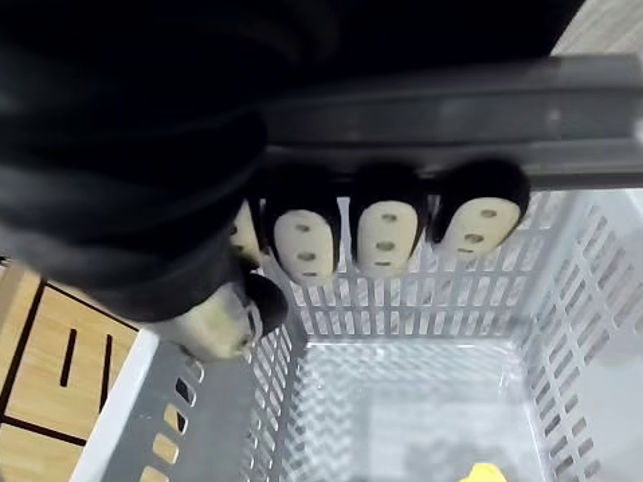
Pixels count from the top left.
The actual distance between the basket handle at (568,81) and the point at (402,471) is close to 32 centimeters.
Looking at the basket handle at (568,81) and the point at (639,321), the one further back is the point at (639,321).
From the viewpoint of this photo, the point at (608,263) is 24 centimeters away.
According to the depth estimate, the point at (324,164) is 9 centimeters from the camera.
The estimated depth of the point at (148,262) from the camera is 6 centimeters.
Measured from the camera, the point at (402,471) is 31 centimeters away.
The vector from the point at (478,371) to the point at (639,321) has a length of 17 centimeters.
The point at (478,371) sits 36 centimeters from the camera.
